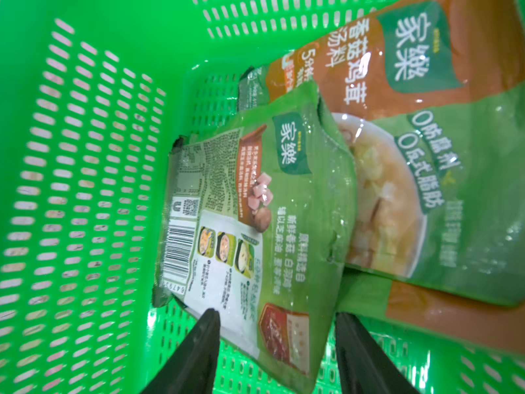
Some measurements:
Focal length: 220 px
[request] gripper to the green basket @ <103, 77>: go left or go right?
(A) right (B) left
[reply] B
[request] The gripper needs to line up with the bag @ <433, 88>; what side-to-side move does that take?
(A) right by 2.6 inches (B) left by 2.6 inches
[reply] A
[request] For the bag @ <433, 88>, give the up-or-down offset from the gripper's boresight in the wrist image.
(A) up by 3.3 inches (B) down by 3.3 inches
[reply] A
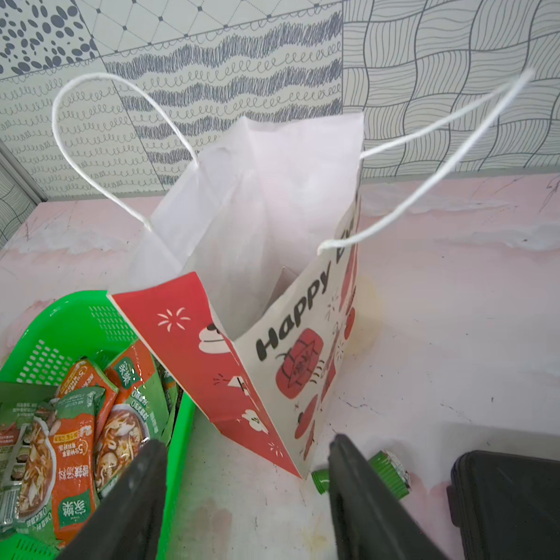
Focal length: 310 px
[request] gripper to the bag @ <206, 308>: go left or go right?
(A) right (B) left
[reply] B
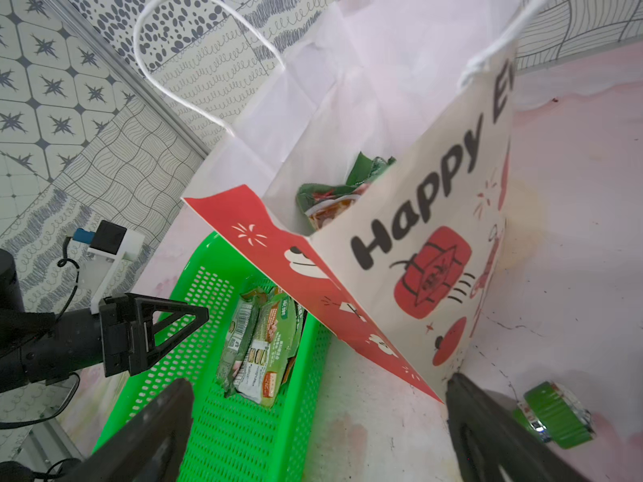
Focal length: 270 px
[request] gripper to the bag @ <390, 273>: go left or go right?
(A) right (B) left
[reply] A
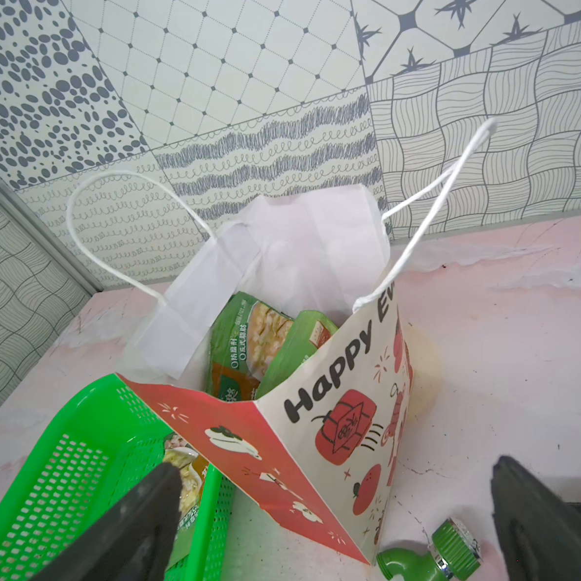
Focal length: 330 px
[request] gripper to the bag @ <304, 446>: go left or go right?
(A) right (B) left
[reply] B
